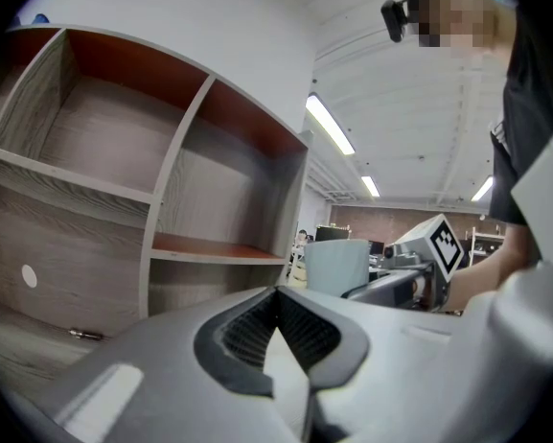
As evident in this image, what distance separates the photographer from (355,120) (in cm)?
175.1

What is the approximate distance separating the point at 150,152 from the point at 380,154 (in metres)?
3.304

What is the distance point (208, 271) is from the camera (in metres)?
0.319

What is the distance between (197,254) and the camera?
185 mm

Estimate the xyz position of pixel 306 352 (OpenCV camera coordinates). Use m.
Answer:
(0.018, 0.080, 0.070)

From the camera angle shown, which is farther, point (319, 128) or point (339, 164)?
point (339, 164)

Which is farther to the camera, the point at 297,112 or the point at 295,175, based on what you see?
the point at 297,112

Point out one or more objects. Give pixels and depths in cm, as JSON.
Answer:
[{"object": "cup", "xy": [338, 264], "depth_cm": 13.2}]

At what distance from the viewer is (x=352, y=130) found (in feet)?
6.537

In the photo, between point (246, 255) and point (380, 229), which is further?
point (380, 229)

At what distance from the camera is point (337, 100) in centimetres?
134.6

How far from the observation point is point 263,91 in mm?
363

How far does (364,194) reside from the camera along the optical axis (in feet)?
14.274

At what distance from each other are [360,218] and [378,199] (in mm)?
868

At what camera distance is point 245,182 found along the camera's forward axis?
0.364 m

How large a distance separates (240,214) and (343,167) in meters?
3.534

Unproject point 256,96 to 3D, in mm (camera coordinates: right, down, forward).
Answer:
(-58, -378, 352)

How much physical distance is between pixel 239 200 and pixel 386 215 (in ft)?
17.452
